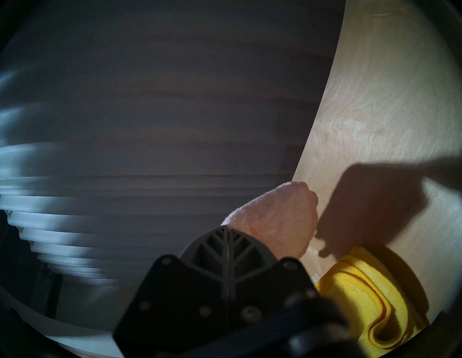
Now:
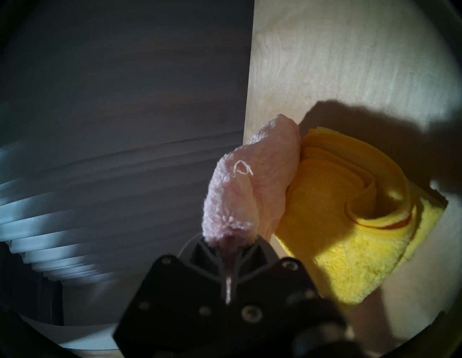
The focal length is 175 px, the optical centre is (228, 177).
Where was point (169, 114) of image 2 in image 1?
[206, 150]
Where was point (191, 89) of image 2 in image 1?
[231, 131]
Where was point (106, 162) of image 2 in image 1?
[138, 181]
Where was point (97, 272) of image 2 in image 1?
[102, 276]
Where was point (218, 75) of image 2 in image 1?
[258, 122]
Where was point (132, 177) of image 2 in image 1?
[159, 198]
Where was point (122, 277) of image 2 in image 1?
[124, 286]
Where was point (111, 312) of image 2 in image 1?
[105, 317]
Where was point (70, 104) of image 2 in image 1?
[115, 124]
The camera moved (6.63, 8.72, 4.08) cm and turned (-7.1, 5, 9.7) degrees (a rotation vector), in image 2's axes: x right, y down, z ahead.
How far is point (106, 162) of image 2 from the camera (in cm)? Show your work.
In image 1: (138, 181)
Lens distortion: too large to triangulate
Depth ≈ 91.7 cm
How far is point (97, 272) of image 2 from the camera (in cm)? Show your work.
In image 1: (102, 276)
Lens distortion: too large to triangulate
Depth ≈ 170.3 cm
